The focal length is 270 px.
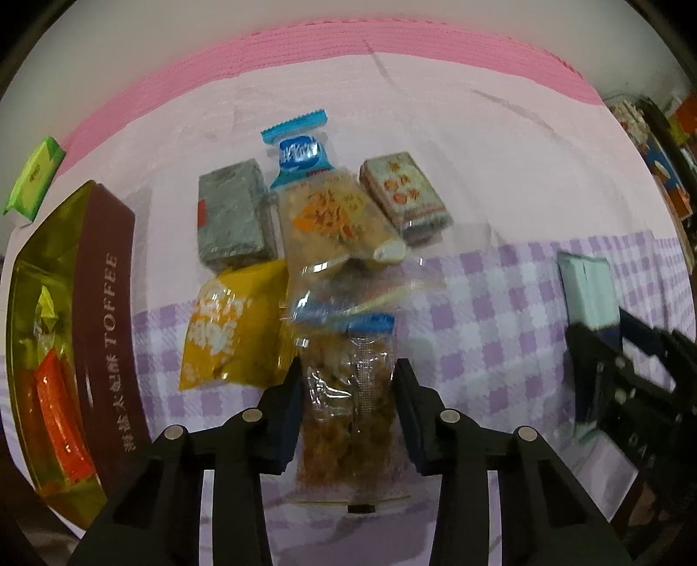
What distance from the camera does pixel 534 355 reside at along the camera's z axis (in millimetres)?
123

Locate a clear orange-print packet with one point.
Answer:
[336,222]

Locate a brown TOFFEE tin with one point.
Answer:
(109, 331)

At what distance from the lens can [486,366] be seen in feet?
0.402

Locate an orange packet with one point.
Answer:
(61, 414)

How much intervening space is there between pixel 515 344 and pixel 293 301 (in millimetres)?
117

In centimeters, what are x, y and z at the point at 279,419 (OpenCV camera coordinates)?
(-2.3, 4.0, 7.8)

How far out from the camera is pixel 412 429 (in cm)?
7.6

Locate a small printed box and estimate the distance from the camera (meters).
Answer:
[405,196], 0.121 meters

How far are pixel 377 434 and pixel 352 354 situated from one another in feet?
0.115

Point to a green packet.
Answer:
(35,174)

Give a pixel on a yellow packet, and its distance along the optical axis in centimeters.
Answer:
(227,335), 9.8 centimeters

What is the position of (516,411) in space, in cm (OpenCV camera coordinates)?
(9.1, 6.3, 11.6)

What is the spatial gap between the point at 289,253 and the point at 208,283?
0.037 meters

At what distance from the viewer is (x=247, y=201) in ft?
0.391

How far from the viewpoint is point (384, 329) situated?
10.9 centimetres

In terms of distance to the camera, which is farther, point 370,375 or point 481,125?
point 481,125

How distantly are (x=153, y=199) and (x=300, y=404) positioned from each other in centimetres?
17.9

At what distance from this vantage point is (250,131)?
0.533ft

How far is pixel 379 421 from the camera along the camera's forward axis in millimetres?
99

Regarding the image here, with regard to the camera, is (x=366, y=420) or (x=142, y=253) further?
(x=142, y=253)

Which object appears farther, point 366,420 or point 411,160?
point 411,160

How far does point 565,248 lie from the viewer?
13.9cm
